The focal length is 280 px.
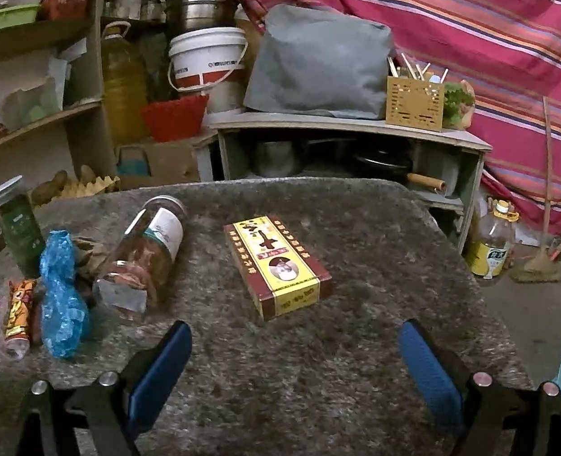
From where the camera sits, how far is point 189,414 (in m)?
0.131

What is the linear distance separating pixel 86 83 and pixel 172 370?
3.124ft

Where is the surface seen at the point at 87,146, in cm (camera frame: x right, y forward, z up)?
(-66.4, 75.2, 28.5)

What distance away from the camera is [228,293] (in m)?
0.226

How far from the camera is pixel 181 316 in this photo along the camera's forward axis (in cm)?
20.4

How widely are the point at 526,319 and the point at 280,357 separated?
1046 millimetres

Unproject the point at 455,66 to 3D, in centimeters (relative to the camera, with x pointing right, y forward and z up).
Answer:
(64.0, 75.1, 61.7)

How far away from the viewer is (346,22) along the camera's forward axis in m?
0.598

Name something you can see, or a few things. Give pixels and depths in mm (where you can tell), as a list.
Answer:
- wrapper (20, 309)
- yellow box (277, 264): 224 mm
- low cabinet (351, 150): 764 mm
- blue bag (61, 294): 173 mm
- jar (144, 258): 210 mm

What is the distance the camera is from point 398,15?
28.48 inches

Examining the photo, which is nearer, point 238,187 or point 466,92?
point 238,187

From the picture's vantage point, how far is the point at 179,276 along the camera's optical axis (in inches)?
9.81

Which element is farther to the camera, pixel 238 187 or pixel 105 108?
pixel 105 108

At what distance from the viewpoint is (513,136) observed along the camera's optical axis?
79.5cm

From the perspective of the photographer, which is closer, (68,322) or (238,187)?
(68,322)

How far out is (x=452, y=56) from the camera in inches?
28.89

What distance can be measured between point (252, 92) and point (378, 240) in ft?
2.662

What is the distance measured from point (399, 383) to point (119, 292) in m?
0.209
